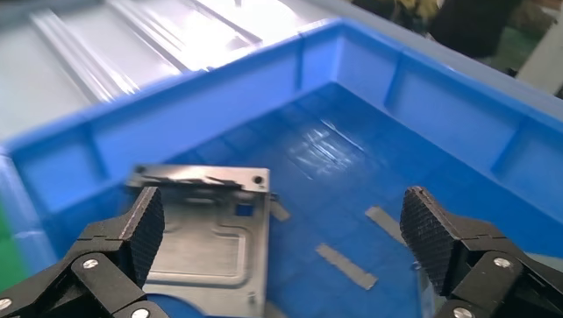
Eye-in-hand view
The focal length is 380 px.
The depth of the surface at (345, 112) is 402 millimetres.
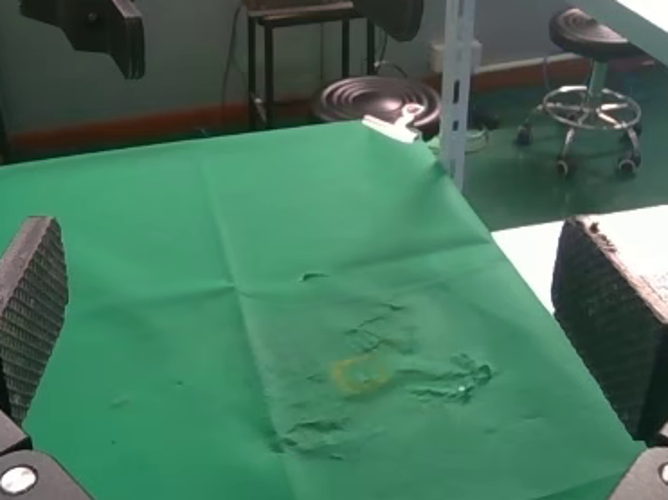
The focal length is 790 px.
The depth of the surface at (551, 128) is 2569 millimetres.
